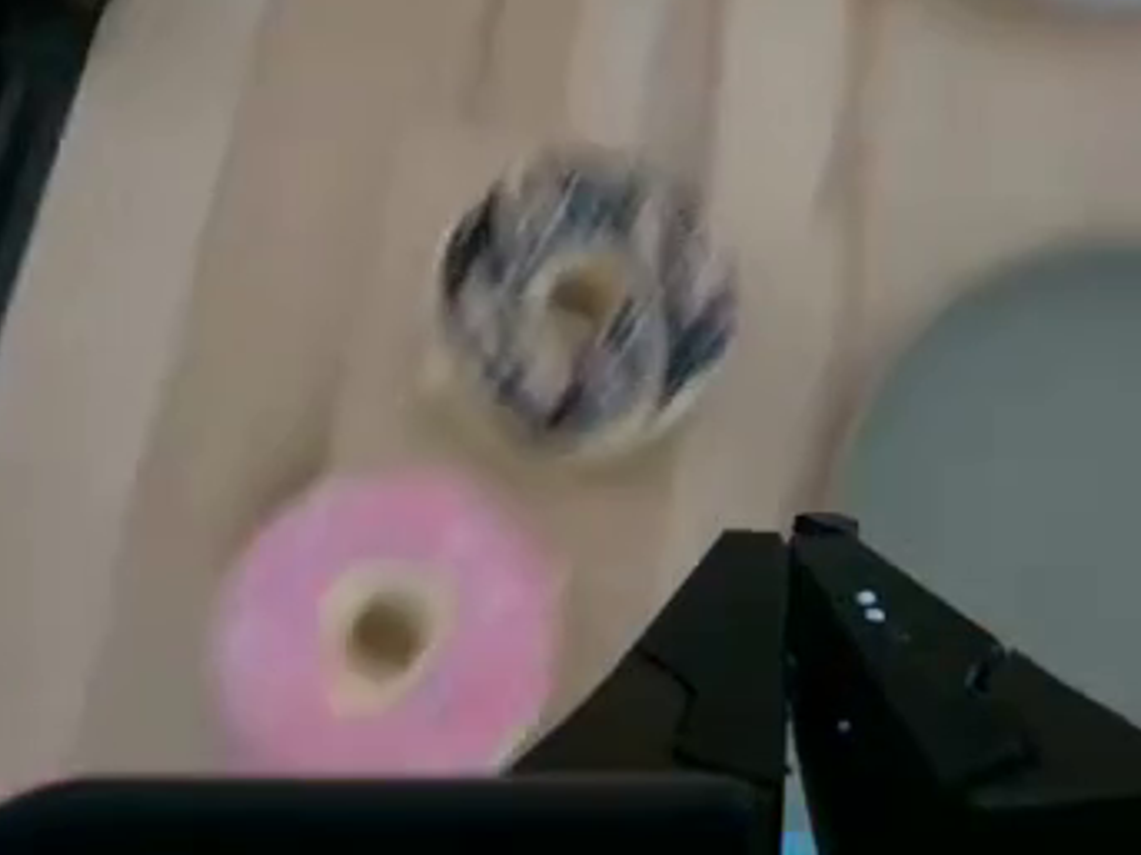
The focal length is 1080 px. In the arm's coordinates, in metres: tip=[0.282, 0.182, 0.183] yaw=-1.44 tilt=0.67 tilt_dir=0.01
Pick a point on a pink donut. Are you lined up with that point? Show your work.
Pink donut: pixel (394, 593)
Spot straight below the gripper: (655, 646)
Gap right in the image ≈ -0.063 m
Gap up in the image ≈ 0.010 m
Image right, in the arm's axes = (cos(yaw), sin(yaw)) = (cos(-1.44), sin(-1.44)) = (0.130, -0.991)
Image up, in the arm's axes = (-sin(yaw), cos(yaw)) = (0.991, 0.130)
Move = gap right × image right + gap up × image up = -0.063 × (0.130, -0.991) + 0.010 × (0.991, 0.130) = (0.002, 0.064) m
Target = tip + move = (0.282, 0.182) + (0.002, 0.064) = (0.284, 0.246) m
Length of the move = √(0.002² + 0.064²) = 0.064 m
Lined up (within 0.02 m)? 0.064 ≥ 0.02, so no
